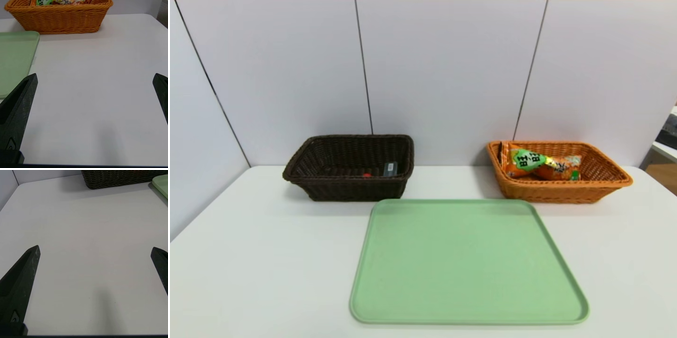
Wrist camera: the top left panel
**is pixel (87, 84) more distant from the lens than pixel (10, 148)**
yes

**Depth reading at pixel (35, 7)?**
37.6 centimetres from the camera.

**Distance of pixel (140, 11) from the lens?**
Looks like 59.0 centimetres.

